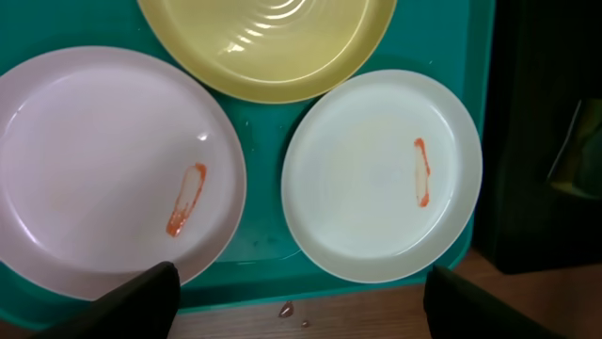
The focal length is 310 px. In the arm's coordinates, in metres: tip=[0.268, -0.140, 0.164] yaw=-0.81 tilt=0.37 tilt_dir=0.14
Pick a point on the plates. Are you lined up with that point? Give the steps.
Plates: pixel (382, 174)
Going straight down, the gripper lands at: (256, 178)
Error right in the picture: about 0.113 m
Error up in the picture: about 0.001 m
Picture right, in the arm's axes = (cos(yaw), sin(yaw)) = (cos(-0.81), sin(-0.81)) = (0.689, -0.724)
Picture up, in the arm's axes = (-sin(yaw), cos(yaw)) = (0.724, 0.689)
Move = error right * picture right + error up * picture up = 0.113 * (0.689, -0.724) + 0.001 * (0.724, 0.689) = (0.079, -0.081) m
Goal = tip + move = (0.268, -0.140) + (0.079, -0.081) = (0.347, -0.221) m
Distance to move = sqrt(0.079^2 + (-0.081)^2) = 0.113 m
Lined up (within 0.02 m)? 0.113 >= 0.02, so no
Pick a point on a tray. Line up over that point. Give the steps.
Tray: pixel (442, 38)
Going straight down, the gripper lands at: (256, 178)
Error right in the picture: about 0.165 m
Error up in the picture: about 0.124 m
Picture right, in the arm's axes = (cos(yaw), sin(yaw)) = (cos(-0.81), sin(-0.81)) = (0.689, -0.724)
Picture up, in the arm's axes = (-sin(yaw), cos(yaw)) = (0.724, 0.689)
Move = error right * picture right + error up * picture up = 0.165 * (0.689, -0.724) + 0.124 * (0.724, 0.689) = (0.203, -0.034) m
Goal = tip + move = (0.268, -0.140) + (0.203, -0.034) = (0.471, -0.174) m
Distance to move = sqrt(0.203^2 + (-0.034)^2) = 0.206 m
Lined up already (within 0.02 m)? 0.206 >= 0.02, so no
